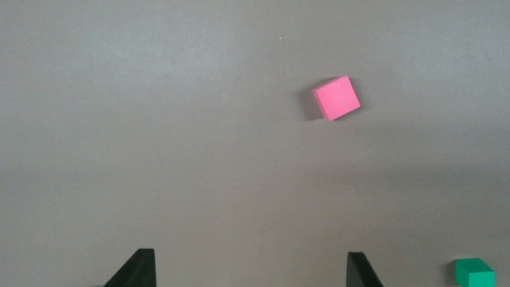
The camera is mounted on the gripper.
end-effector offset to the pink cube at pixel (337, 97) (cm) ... right 12.2, up 11.1, forward 41.0
